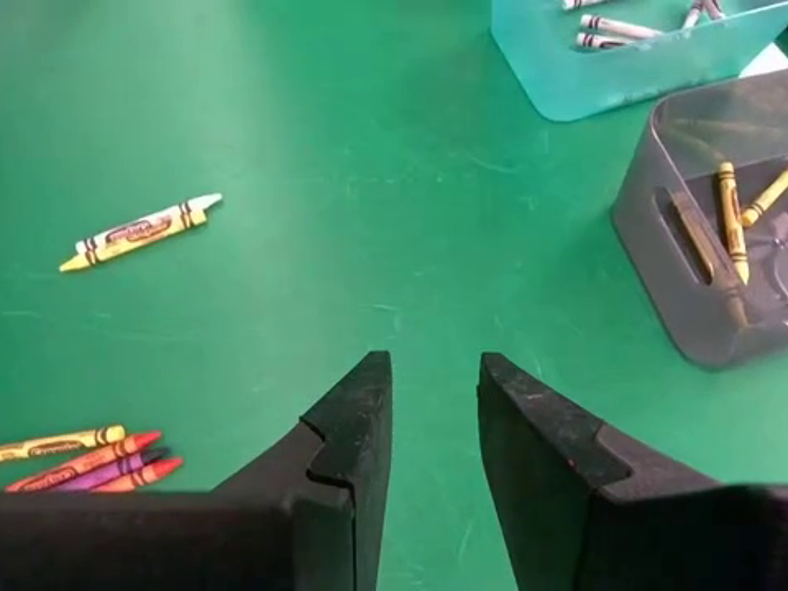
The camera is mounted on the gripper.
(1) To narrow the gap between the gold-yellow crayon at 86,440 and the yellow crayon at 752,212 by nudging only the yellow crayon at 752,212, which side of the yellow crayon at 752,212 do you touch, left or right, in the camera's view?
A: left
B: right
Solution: B
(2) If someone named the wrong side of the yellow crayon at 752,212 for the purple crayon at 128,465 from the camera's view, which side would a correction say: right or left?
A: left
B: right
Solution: A
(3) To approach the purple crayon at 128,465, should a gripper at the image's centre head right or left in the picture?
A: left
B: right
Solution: A
